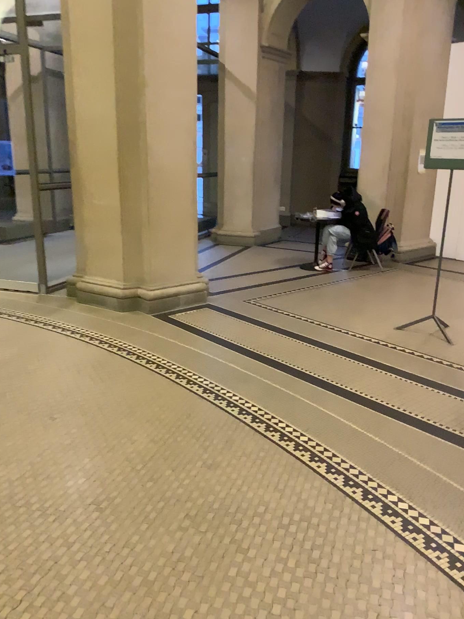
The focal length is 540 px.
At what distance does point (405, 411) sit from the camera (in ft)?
10.9

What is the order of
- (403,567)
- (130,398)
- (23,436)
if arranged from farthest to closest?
1. (130,398)
2. (23,436)
3. (403,567)

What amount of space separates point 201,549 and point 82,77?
433cm

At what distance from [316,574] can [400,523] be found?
0.50 meters

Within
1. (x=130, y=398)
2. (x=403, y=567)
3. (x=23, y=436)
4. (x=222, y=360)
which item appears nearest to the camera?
(x=403, y=567)

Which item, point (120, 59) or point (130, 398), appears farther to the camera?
point (120, 59)

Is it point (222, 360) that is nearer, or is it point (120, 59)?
point (222, 360)

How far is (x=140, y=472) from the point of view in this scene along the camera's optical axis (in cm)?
265

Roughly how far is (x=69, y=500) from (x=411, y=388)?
230cm

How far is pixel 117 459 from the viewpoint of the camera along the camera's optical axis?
275 cm

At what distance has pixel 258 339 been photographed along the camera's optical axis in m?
4.55

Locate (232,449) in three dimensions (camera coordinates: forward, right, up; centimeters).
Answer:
(287, 0, -74)

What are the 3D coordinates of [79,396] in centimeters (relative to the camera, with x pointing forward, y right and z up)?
(345, -97, -55)

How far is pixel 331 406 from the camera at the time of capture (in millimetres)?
3379

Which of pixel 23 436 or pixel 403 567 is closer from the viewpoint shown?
pixel 403 567

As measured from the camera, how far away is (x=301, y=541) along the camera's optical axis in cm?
220

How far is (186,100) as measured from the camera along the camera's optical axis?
195 inches

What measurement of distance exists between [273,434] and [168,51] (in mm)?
3582

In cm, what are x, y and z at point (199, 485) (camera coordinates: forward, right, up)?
(256, -15, -83)

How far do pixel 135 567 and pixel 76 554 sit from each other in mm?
245

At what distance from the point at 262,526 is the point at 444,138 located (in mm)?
3542

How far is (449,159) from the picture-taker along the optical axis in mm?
4442

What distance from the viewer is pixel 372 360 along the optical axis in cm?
411
